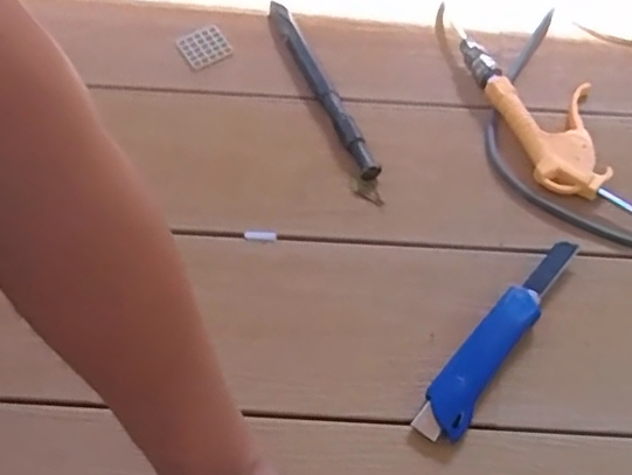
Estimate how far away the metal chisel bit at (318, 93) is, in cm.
62.8
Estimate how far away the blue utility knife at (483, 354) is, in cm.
52.6
